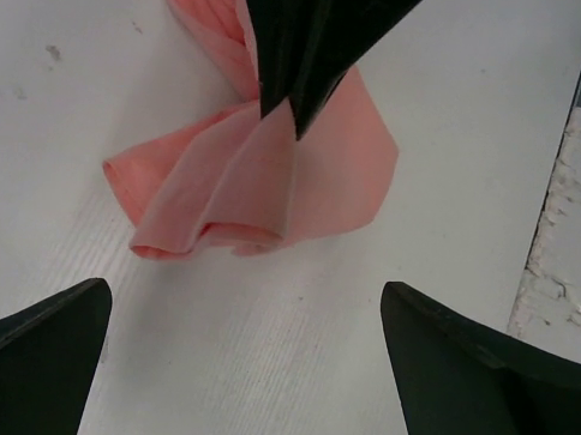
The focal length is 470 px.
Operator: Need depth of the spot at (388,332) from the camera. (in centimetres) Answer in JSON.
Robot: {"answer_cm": 14.4}
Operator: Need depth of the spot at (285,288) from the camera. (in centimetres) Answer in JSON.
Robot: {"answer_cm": 33.8}
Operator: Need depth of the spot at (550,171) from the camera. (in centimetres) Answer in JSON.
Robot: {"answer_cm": 42.4}
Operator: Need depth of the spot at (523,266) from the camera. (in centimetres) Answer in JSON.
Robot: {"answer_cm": 40.1}
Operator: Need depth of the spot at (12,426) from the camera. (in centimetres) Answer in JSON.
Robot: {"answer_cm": 8.9}
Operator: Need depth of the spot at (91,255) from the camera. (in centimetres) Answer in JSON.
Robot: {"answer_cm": 30.3}
